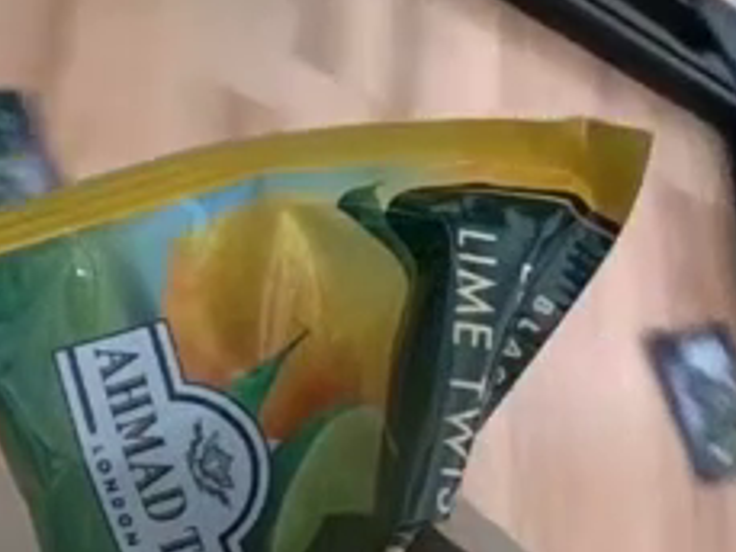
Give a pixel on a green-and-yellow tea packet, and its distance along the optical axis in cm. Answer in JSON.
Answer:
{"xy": [233, 412], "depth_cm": 10.9}

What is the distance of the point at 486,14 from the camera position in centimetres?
53.4

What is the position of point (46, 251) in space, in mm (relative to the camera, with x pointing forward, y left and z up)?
(111, 35, 3)

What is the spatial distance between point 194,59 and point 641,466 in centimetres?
25.8

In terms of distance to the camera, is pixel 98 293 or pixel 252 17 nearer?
pixel 98 293

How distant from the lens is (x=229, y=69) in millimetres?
406

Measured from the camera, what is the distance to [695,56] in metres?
0.614

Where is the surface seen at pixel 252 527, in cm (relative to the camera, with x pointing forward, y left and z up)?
(10.7, 1.2, -2.7)

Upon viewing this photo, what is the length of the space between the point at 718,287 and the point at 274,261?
0.490m

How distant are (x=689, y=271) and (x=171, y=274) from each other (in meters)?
0.479

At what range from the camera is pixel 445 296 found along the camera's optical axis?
110 millimetres

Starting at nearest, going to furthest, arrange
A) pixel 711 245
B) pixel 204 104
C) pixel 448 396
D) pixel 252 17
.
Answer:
pixel 448 396
pixel 204 104
pixel 252 17
pixel 711 245

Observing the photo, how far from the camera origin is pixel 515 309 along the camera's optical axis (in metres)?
0.113

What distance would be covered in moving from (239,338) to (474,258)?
0.086 ft

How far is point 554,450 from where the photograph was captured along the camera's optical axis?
1.423 ft

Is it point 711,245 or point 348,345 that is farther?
point 711,245

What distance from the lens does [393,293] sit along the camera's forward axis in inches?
4.43

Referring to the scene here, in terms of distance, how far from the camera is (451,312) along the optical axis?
110 millimetres
